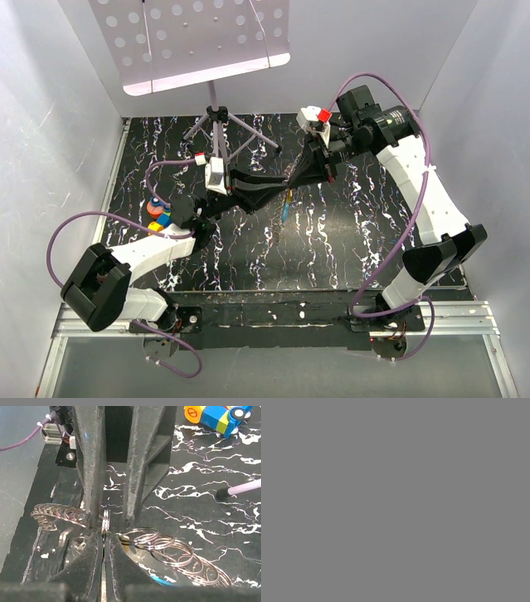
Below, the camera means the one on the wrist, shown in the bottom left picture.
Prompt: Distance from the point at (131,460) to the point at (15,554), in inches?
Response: ~18.0 in

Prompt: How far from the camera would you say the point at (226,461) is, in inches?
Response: ~21.7 in

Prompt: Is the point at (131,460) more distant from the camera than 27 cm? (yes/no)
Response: no

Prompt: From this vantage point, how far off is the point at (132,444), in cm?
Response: ~14.8 cm

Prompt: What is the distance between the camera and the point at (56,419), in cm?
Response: ~52.8 cm

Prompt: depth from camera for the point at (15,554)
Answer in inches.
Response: ~20.4 in

